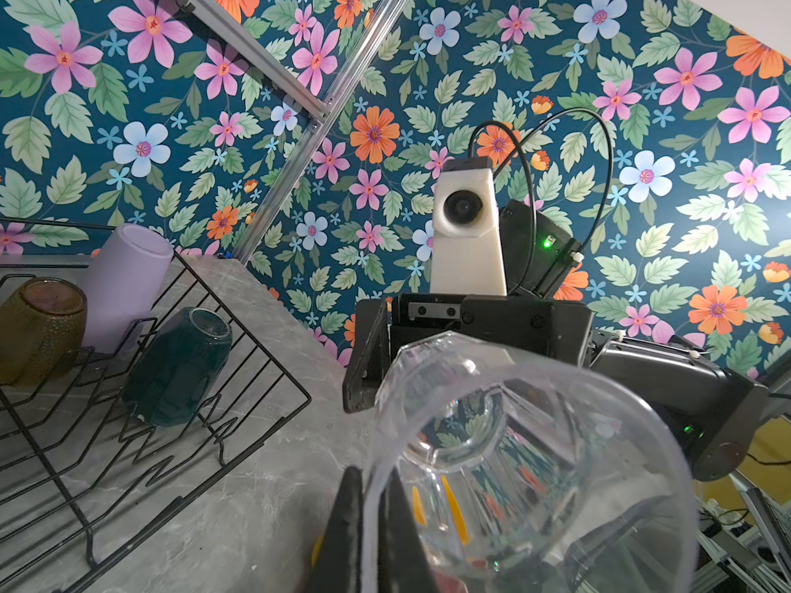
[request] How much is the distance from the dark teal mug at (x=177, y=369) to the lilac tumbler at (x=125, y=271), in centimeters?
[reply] about 11.8 cm
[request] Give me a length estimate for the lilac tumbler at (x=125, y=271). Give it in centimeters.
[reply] about 14.4 cm
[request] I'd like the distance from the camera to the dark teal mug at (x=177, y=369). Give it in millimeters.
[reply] about 366 mm
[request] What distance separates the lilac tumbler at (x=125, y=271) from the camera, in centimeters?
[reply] about 37.7 cm
